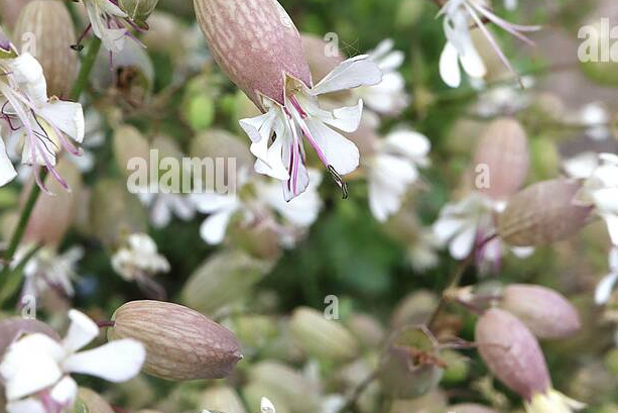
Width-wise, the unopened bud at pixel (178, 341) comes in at 0.8 centimetres.
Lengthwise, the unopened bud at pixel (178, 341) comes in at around 1.3 centimetres.
